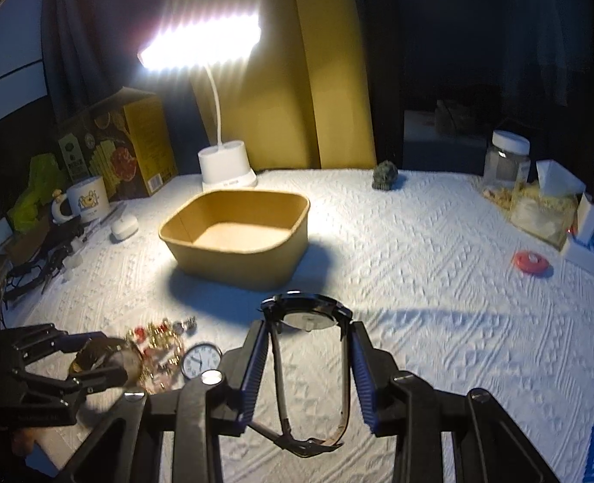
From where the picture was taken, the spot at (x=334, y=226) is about 34 cm away.
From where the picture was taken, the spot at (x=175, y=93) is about 49 cm away.
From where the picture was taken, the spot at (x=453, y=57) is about 33 cm away.
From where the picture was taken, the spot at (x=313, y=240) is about 32 cm away.
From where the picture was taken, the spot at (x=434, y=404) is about 6 cm away.
